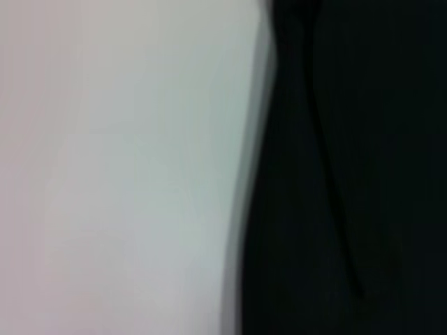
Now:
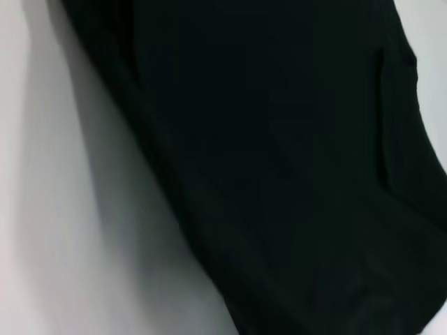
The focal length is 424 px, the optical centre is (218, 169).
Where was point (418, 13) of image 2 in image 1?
out of view
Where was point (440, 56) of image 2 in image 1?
out of view
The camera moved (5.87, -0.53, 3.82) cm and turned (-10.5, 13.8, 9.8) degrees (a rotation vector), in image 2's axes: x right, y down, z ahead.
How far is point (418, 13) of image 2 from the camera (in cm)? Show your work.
Same point in image 1: out of view, so can't triangulate
Depth ≈ 64.0 cm
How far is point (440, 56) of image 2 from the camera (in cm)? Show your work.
Same point in image 1: out of view, so can't triangulate
Depth ≈ 68.7 cm
